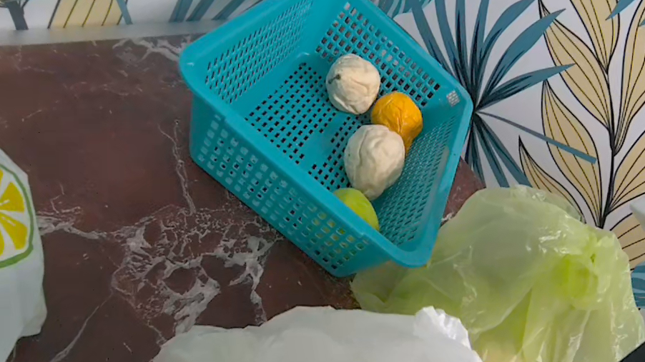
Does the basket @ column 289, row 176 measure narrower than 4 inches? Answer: no
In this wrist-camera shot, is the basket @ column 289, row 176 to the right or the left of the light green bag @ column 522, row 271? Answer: left
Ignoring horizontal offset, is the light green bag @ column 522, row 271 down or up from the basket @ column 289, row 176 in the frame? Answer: down
